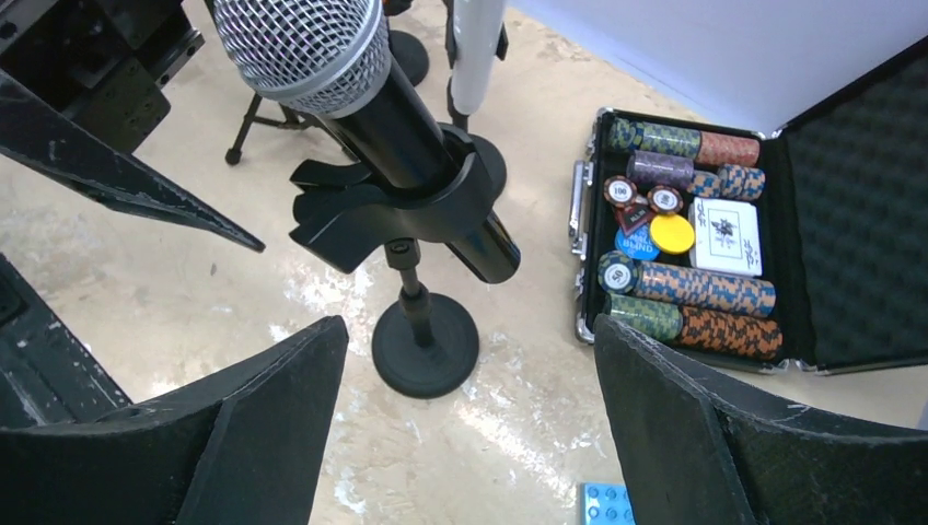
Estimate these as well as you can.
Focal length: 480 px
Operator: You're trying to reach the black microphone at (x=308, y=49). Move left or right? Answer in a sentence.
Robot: The black microphone at (x=308, y=49) lies to the gripper's left.
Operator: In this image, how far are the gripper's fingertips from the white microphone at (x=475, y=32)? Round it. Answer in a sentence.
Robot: The white microphone at (x=475, y=32) sits 25 cm from the gripper's fingertips.
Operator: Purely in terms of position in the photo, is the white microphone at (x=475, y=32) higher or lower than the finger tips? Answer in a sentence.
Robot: In the photo, the white microphone at (x=475, y=32) appears higher than the finger tips.
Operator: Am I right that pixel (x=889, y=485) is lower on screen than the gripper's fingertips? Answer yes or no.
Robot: Yes.
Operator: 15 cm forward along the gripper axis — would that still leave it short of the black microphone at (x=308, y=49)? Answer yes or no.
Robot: No.
